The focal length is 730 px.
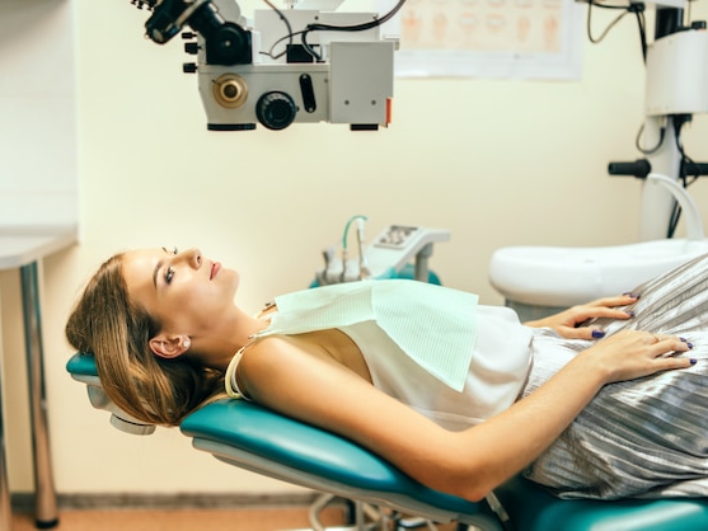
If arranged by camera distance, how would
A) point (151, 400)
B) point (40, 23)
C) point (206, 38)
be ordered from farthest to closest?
1. point (40, 23)
2. point (151, 400)
3. point (206, 38)

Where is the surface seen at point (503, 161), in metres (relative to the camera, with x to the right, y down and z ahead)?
(0.48, -0.33, 2.34)

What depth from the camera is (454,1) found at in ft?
7.36

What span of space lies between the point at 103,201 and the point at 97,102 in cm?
30

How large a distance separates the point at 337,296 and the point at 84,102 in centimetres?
134

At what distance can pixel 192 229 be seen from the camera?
7.54 feet

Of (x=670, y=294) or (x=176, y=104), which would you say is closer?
(x=670, y=294)

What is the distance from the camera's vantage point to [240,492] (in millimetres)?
2429

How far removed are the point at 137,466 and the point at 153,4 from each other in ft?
5.72

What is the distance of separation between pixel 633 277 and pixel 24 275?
1.67m

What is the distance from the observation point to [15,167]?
7.34 ft

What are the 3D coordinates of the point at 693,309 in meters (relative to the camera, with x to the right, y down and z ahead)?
(0.58, 0.07, 1.26)

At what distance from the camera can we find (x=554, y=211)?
2379 mm

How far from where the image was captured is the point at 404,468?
0.95 meters

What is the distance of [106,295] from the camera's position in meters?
1.26

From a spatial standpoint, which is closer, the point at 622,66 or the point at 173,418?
the point at 173,418

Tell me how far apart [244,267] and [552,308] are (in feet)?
3.27

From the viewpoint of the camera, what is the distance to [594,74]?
2.31 m

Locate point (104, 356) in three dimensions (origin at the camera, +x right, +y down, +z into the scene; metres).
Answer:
(-0.41, 0.15, 1.18)

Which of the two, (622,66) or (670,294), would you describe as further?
(622,66)

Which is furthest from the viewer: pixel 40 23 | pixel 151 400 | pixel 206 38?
pixel 40 23

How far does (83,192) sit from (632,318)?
5.44 feet

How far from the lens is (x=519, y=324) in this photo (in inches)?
54.4
